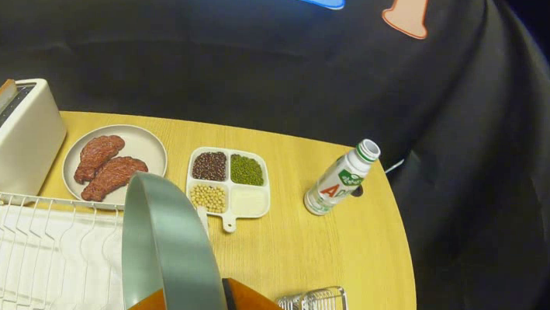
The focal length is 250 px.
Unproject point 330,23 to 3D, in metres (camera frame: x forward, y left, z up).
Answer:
(0.525, -0.156, 0.357)

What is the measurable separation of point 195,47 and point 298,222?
483 millimetres

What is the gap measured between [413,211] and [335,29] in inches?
29.51

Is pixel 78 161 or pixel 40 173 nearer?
pixel 40 173

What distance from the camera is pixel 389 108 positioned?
77.3 centimetres

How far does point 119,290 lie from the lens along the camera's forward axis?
0.26 meters

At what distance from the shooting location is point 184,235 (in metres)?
0.10

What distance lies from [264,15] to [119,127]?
0.42m

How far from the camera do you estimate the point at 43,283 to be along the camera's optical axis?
202mm

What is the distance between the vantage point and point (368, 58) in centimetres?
61.8

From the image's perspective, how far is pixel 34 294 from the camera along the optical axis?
0.594 feet

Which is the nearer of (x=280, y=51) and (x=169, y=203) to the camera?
(x=169, y=203)

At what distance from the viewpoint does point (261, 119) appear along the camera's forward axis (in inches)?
28.63

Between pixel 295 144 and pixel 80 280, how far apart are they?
0.57m

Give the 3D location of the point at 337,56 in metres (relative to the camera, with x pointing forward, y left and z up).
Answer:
(0.604, -0.177, 0.291)

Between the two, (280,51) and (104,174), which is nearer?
(104,174)

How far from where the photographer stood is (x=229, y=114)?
69.2 centimetres

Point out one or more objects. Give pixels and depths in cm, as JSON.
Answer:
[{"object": "grey round plate", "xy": [173, 266], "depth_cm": 8.1}, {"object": "pale wooden table", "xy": [309, 251], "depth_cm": 43.6}]
